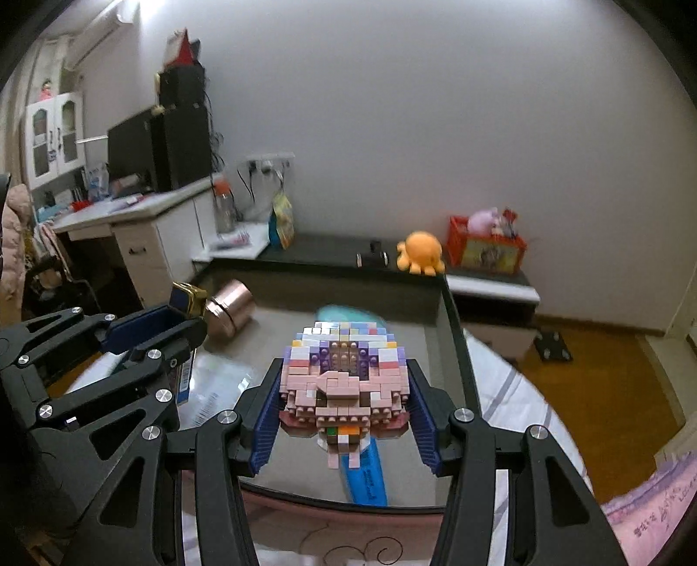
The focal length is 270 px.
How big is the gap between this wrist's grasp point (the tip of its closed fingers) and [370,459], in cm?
7.8

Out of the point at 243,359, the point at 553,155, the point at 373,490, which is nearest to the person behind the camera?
the point at 373,490

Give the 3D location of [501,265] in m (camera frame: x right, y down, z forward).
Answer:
(0.679, -0.142, 1.003)

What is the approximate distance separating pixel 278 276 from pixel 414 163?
39.12 inches

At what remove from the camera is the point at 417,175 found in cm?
105.7

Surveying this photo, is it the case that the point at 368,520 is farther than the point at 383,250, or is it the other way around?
the point at 383,250

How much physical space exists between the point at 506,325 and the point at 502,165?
2.334ft

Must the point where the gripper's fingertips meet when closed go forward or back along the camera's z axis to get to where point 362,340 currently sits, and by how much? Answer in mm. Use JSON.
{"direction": "back", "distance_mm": 20}

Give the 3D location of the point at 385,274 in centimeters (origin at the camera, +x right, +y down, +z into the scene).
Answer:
(4.6, -2.6, 28.9)

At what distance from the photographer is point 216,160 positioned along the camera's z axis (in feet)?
3.629

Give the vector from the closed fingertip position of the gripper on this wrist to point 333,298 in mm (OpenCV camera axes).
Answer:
(-12, -36, 175)

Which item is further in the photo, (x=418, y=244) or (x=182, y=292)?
(x=418, y=244)

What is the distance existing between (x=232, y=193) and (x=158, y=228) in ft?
1.688

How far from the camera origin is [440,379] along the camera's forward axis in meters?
0.221

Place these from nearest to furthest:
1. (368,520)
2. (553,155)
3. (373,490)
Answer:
(368,520)
(373,490)
(553,155)

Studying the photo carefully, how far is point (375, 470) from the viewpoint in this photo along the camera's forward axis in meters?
0.150

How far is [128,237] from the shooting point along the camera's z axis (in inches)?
31.97

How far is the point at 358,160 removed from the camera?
106.5 cm

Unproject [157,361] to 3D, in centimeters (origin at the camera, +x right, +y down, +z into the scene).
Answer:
(-8.2, 2.8, 9.6)

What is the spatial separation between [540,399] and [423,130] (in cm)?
110.5

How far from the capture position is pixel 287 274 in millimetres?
302

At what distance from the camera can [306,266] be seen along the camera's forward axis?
297 millimetres

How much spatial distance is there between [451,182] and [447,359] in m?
1.075

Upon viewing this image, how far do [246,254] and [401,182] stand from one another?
0.731m

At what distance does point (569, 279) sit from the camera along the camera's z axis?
1.170 metres

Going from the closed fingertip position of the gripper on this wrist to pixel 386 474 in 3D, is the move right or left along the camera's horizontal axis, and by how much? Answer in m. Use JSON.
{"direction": "right", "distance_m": 0.030}

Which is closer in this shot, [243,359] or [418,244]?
[243,359]
